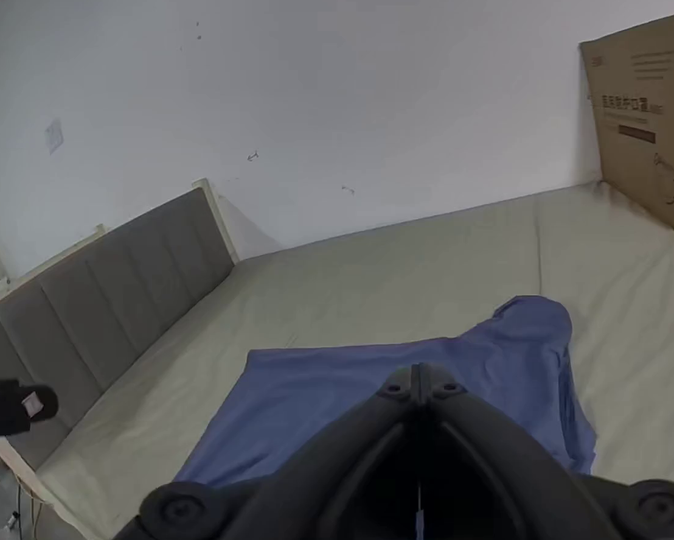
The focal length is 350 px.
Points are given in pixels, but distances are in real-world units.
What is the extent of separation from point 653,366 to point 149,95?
1860mm

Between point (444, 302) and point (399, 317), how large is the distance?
0.098m

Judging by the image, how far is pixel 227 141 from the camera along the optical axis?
1298 millimetres

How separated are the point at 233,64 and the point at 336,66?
42.2cm

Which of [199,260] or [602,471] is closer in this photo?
[602,471]

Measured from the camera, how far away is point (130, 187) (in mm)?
1573

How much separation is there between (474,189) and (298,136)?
2.191 ft

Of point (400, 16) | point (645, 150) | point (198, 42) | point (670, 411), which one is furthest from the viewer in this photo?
point (198, 42)

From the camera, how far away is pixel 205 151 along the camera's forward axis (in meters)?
1.347

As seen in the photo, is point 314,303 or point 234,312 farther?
point 234,312

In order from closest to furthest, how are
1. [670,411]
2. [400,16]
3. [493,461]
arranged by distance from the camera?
[493,461], [670,411], [400,16]

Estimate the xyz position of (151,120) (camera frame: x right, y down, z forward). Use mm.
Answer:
(-879, -633, 1359)

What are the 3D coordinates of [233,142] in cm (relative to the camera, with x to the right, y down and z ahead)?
(-42.8, -49.0, 129.2)

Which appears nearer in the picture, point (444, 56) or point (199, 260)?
point (444, 56)

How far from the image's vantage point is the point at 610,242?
60.7cm

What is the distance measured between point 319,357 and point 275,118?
91.7cm

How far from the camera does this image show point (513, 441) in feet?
0.214

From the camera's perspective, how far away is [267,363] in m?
0.703

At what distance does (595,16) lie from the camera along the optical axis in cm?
68.8

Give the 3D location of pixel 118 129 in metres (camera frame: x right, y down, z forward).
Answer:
(-1.133, -0.635, 1.444)

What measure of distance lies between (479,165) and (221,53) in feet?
3.527

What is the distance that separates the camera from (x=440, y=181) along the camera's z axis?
3.727 feet

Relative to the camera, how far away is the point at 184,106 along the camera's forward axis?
1282 millimetres
